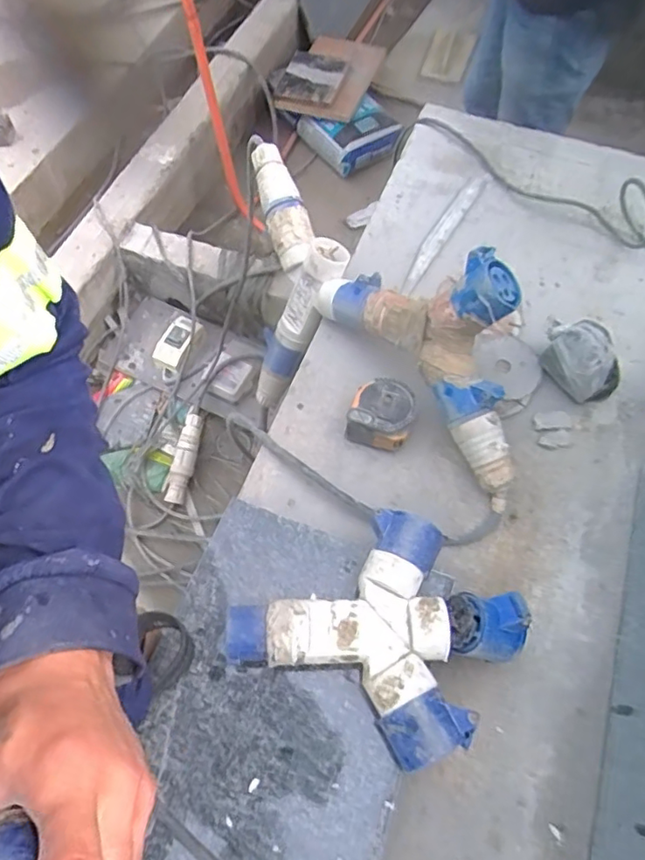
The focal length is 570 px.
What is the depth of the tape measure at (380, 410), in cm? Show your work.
Edges: (379, 378), (380, 450)
Real size ≈ 7.6 cm
Size in the image = √((380 − 379)² + (450 − 378)²) = 72 px
Distance = focal length × real size ÷ size in the image = 570 × 7.6 ÷ 72 = 60.2 cm
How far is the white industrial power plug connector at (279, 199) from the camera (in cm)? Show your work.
Edges: (260, 141), (296, 269)
Real size ≈ 16.5 cm
Size in the image = √((296 − 260)² + (269 − 141)²) = 133 px
Distance = focal length × real size ÷ size in the image = 570 × 16.5 ÷ 133 = 70.7 cm
